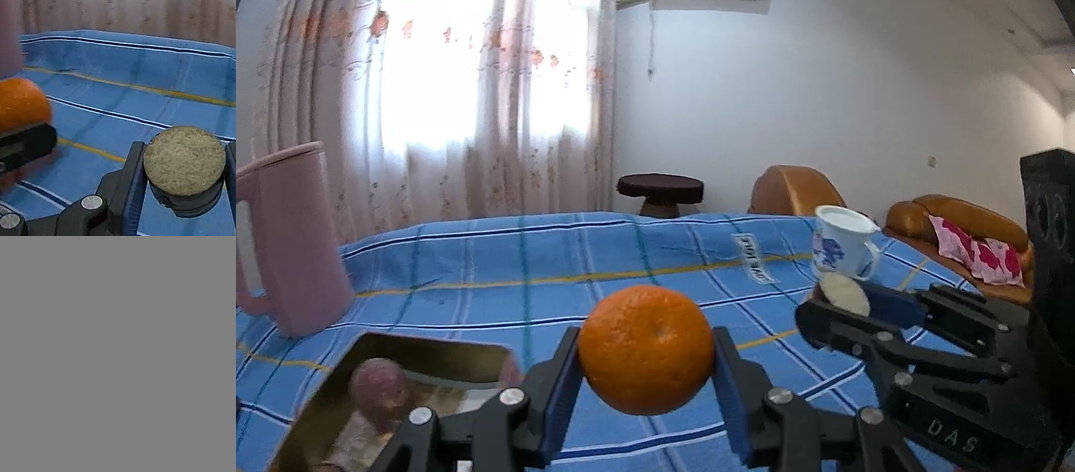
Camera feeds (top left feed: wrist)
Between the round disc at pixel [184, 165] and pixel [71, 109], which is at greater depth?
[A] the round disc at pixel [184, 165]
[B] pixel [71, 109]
[B] pixel [71, 109]
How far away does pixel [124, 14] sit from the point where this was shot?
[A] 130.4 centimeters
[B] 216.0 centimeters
[A] 130.4 centimeters
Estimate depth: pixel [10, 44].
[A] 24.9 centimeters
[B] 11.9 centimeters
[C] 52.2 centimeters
[C] 52.2 centimeters
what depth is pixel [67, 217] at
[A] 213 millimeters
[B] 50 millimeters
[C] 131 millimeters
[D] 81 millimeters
[D] 81 millimeters
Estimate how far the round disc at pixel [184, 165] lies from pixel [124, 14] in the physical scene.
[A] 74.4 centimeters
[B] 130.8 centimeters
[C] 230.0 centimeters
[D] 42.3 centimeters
[B] 130.8 centimeters
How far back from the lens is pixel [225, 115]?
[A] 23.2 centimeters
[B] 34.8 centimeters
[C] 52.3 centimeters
[B] 34.8 centimeters
